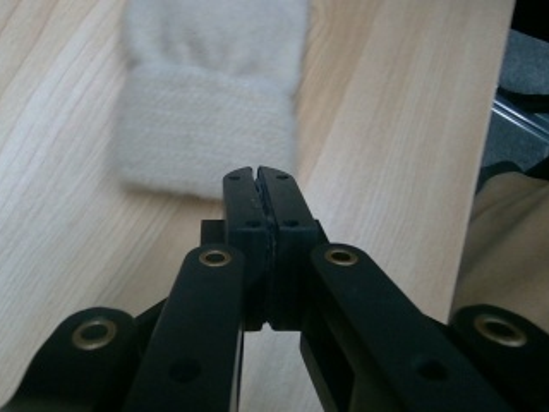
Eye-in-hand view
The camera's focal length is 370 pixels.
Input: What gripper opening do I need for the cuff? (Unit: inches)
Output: 3 in
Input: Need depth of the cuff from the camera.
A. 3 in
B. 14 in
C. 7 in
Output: C
